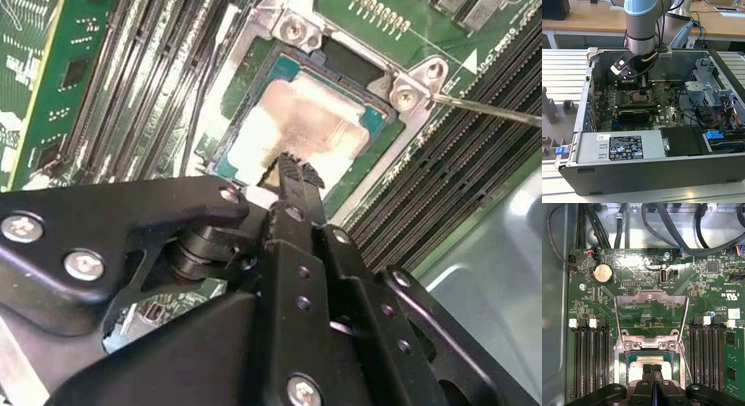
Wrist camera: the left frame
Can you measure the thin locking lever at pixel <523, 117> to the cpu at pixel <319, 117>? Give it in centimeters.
About 6.5 cm
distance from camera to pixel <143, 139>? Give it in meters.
About 0.168 m
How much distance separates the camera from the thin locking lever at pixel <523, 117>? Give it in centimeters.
About 11.5 cm
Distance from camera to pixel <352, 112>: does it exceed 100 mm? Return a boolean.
True
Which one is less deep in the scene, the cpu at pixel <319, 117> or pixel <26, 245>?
Pixel <26, 245>
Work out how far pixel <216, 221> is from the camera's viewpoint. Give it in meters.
About 0.106 m
